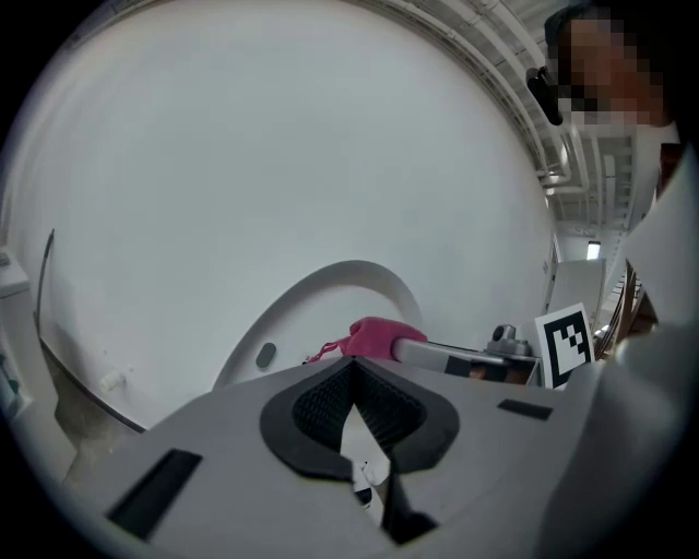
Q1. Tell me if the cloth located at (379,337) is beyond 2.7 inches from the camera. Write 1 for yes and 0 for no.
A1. 1

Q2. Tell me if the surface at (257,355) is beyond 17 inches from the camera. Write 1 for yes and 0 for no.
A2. 0

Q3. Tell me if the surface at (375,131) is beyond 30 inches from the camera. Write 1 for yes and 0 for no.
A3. 0

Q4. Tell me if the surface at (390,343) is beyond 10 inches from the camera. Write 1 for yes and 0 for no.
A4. 0

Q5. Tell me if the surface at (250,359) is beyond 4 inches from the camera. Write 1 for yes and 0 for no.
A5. 1

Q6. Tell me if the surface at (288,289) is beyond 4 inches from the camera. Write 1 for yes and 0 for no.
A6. 1

